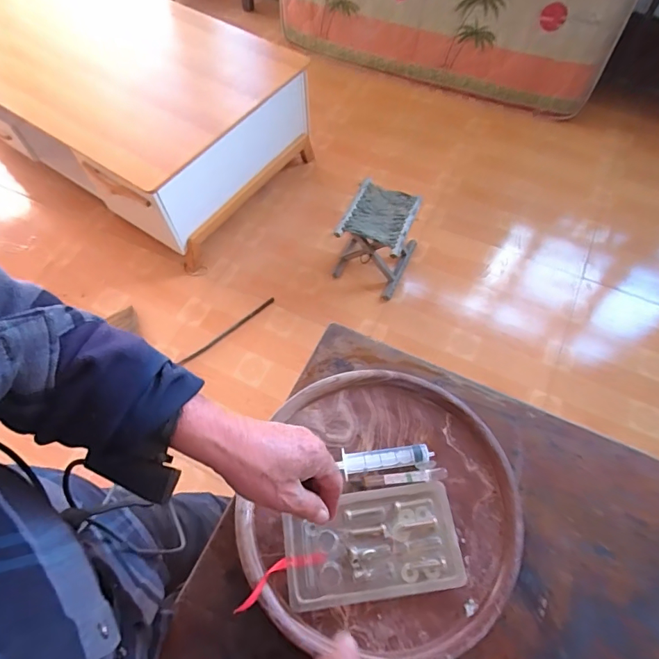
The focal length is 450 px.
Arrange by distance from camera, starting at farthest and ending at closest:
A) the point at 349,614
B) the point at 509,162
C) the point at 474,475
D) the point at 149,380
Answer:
the point at 509,162, the point at 474,475, the point at 349,614, the point at 149,380

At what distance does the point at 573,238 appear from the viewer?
2.451 metres

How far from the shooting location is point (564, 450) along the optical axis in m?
0.529

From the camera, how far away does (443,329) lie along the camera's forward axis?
1.541m

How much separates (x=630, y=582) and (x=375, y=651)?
0.895ft

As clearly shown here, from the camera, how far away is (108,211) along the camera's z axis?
169.8 cm

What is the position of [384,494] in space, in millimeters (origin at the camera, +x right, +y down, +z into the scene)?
(60, 181, 491)

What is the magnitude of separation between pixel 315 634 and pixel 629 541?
34.5 centimetres

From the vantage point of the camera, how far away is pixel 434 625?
0.442 m

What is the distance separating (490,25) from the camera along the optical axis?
188.3 cm

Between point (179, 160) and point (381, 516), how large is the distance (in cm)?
120.6

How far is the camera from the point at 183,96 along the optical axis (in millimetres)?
1401

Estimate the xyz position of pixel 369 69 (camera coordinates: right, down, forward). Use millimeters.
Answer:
(191, -1244, 2143)

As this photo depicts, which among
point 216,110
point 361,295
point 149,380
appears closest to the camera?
point 149,380

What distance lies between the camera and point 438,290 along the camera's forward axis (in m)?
1.634

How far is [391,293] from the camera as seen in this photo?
5.244 ft

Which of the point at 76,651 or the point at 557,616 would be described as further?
the point at 557,616

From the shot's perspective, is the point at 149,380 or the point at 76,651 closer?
the point at 76,651

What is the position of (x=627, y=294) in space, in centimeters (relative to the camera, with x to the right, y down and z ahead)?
(130.8, -15.4, 196.9)

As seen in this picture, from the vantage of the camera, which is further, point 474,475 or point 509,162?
point 509,162

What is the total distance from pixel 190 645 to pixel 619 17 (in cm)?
226.6

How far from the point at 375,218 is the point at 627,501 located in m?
1.132

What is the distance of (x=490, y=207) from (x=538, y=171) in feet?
0.826
